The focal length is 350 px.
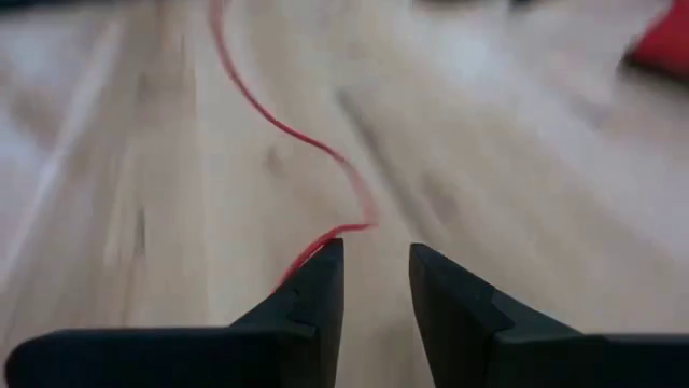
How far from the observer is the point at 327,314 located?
0.068 meters

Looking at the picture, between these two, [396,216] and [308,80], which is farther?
[308,80]

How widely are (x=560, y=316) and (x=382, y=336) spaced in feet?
0.214

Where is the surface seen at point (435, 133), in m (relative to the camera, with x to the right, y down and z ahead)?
(0.053, -0.037, 0.207)

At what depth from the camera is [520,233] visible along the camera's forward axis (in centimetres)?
15.3

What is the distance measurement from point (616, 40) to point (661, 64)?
7.4 centimetres

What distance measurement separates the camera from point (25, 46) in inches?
13.41

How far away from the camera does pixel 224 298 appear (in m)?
0.140

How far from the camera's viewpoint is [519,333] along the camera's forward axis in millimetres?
57

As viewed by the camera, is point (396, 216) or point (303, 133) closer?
point (396, 216)

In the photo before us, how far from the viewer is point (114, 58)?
1.018ft

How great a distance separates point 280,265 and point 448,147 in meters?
0.113

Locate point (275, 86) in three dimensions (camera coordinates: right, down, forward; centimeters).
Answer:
(-5.2, -8.0, 25.6)

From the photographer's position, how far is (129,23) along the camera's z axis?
14.69 inches

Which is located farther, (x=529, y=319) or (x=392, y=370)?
(x=392, y=370)

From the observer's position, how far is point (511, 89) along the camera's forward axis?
23.5cm

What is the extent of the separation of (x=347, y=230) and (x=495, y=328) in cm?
10.4

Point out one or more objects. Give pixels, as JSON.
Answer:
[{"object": "red cord", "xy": [294, 133]}]
